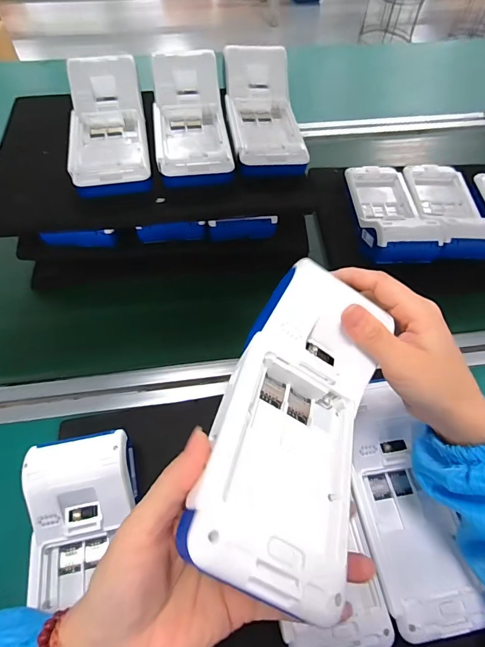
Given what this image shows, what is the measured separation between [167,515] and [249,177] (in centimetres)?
35.0

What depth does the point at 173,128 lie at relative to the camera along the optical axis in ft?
1.460

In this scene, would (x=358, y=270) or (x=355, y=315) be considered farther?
(x=358, y=270)

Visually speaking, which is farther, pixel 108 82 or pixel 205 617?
pixel 108 82

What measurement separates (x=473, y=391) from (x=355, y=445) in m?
0.115

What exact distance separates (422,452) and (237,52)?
0.478m

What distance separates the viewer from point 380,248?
45.3 cm

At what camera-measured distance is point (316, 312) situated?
23.9 centimetres

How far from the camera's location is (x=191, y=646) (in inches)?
6.82

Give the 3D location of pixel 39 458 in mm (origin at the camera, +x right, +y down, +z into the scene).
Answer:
(-157, 104, 293)

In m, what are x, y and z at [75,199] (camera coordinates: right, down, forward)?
(-0.174, -0.130, 0.397)

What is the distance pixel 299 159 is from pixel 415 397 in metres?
0.288

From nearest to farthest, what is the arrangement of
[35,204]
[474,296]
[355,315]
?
[355,315] → [35,204] → [474,296]

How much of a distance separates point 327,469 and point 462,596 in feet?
0.607

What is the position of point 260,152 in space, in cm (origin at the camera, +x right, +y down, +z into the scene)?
(2.0, -18.4, 40.9)

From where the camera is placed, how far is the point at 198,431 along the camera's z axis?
18.1cm

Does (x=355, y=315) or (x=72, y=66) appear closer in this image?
(x=355, y=315)

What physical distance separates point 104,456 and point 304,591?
0.630 feet

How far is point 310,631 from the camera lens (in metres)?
0.270

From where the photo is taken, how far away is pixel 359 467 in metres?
0.325

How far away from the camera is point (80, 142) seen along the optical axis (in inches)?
16.27

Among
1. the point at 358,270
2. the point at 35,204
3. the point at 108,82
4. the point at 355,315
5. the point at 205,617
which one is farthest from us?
the point at 108,82

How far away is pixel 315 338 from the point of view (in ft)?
0.795
